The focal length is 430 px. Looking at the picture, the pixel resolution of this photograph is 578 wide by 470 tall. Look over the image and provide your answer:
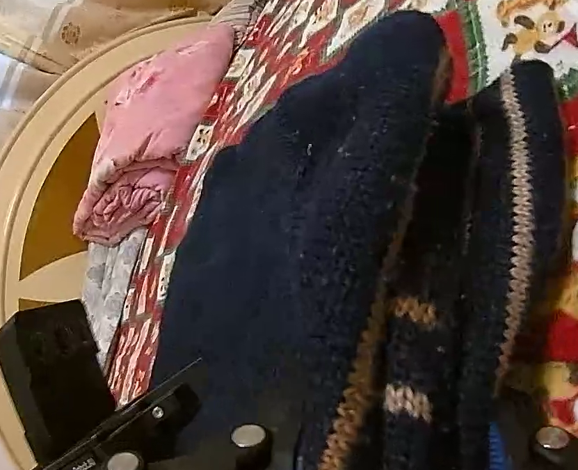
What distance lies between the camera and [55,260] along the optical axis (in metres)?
1.15

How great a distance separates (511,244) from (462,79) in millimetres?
104

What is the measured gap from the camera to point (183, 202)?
688 millimetres

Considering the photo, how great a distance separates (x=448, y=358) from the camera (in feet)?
0.29

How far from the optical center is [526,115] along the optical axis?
103 millimetres

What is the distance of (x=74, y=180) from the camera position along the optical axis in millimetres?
1222

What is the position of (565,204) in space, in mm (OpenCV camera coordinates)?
(76, -9, 101)

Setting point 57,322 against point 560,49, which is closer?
point 560,49

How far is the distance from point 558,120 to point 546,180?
0.074ft

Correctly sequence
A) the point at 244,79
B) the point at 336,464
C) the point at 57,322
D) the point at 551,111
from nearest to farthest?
the point at 336,464, the point at 551,111, the point at 57,322, the point at 244,79

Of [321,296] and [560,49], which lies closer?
[321,296]

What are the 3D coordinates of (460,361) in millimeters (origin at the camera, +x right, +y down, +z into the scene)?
(38, 29, 89)

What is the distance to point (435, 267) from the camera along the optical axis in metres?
0.10

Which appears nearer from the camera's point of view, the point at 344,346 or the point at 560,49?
the point at 344,346

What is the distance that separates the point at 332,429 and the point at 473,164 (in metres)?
0.08

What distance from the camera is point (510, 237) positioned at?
91 mm

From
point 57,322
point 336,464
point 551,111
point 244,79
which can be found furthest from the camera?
point 244,79

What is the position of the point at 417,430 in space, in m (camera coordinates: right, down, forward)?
(0.026, 0.042, 0.082)

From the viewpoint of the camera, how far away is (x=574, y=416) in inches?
3.07

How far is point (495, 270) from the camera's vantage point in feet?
0.30

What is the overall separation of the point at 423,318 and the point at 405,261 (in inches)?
0.57

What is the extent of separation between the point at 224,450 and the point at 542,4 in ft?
0.60

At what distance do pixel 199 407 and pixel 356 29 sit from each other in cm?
31.7
